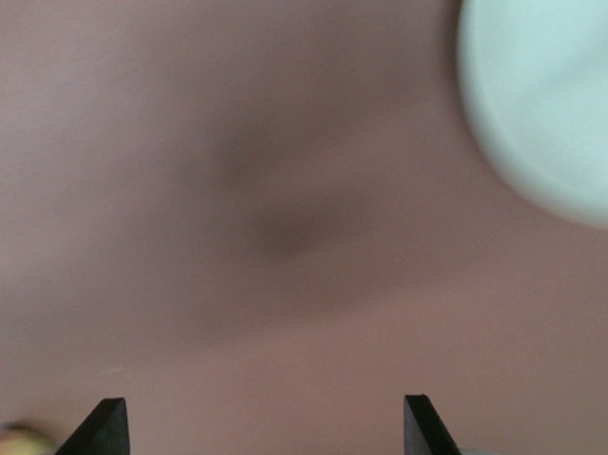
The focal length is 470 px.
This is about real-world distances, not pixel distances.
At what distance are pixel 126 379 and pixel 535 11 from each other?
0.443 meters

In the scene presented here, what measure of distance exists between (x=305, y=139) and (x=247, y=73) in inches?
2.13

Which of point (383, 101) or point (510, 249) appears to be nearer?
point (383, 101)

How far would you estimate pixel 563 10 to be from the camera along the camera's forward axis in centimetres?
23.9

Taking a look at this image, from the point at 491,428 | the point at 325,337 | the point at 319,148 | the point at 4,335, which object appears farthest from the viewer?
the point at 4,335

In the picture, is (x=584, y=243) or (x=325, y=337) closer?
(x=584, y=243)

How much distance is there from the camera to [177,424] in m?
0.477

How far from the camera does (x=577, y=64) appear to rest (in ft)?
0.824

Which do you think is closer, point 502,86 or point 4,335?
point 502,86

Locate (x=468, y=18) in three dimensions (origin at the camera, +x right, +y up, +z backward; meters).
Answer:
(0.083, 0.106, -0.239)

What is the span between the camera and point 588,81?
0.836ft

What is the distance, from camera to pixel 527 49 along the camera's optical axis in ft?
0.818

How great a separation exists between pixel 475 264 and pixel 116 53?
0.274 meters

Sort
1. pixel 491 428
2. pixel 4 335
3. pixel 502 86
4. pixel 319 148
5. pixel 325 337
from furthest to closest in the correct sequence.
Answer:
pixel 4 335 > pixel 491 428 > pixel 325 337 > pixel 319 148 > pixel 502 86

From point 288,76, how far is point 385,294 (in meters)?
0.173

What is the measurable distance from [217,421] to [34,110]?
32.8 cm

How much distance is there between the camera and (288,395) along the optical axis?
1.406 feet

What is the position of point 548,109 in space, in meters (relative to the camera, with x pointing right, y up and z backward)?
(0.137, 0.066, -0.264)

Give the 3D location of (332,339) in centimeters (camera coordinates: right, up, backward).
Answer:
(2.3, -9.2, -38.5)

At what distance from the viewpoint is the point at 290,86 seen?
284 millimetres

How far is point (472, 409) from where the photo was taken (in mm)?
403

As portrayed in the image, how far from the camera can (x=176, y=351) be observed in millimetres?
420

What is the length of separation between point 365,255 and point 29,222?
0.265 m
